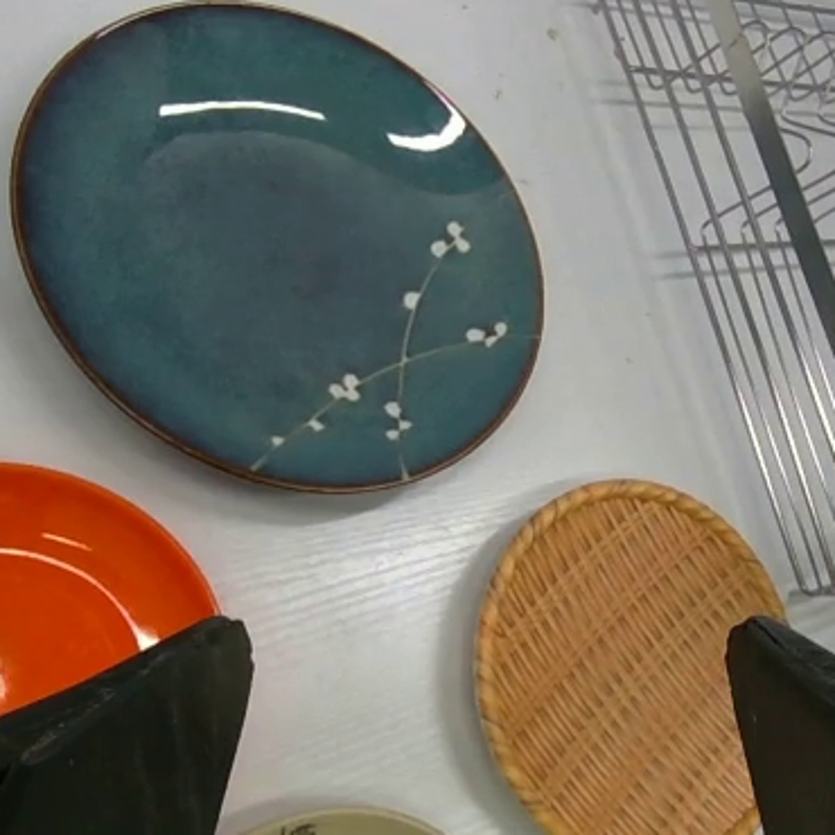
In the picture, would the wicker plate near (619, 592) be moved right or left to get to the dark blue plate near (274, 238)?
left
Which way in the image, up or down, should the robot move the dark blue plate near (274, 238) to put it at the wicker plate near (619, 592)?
down
